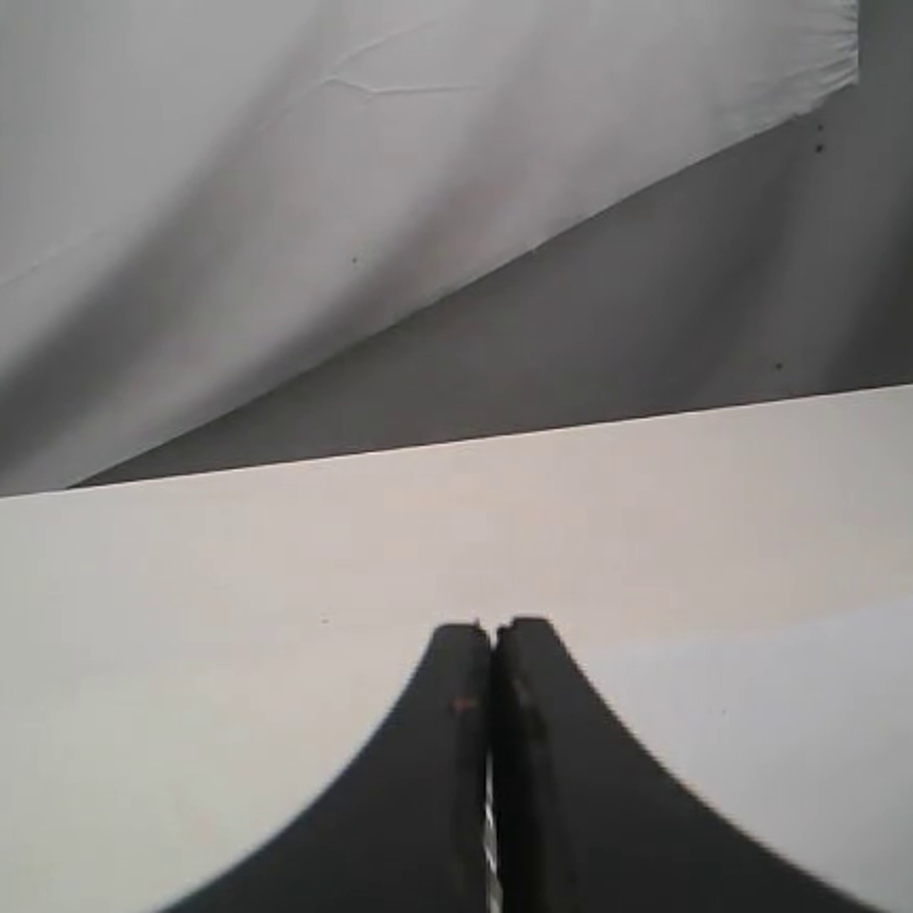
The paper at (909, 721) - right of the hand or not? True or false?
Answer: True.
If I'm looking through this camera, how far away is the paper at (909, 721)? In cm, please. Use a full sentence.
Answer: The paper at (909, 721) is at a depth of 44.4cm.
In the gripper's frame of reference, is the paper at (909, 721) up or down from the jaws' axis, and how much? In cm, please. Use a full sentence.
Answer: The up/down offset of the paper at (909, 721) from the tool axis, in the gripper's own frame, is 18.8cm down.
